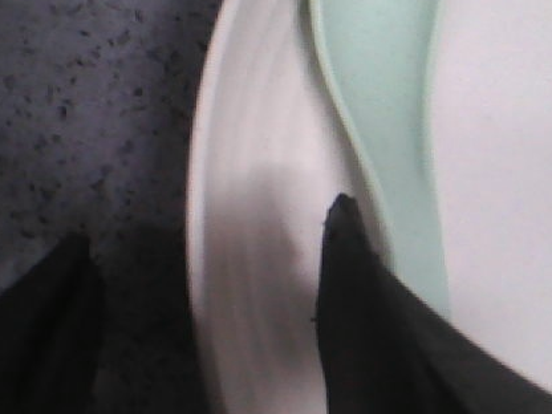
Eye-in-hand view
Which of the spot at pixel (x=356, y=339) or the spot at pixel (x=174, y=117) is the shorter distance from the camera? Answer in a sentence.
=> The spot at pixel (x=356, y=339) is in front.
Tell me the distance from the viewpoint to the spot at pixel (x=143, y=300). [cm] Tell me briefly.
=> Roughly 13.8 cm.
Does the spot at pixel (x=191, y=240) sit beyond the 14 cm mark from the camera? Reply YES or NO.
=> NO.
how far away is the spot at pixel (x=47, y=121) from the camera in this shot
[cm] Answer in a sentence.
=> The depth is 12.9 cm.
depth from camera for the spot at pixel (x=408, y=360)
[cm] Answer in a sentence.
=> It's about 8.8 cm away.
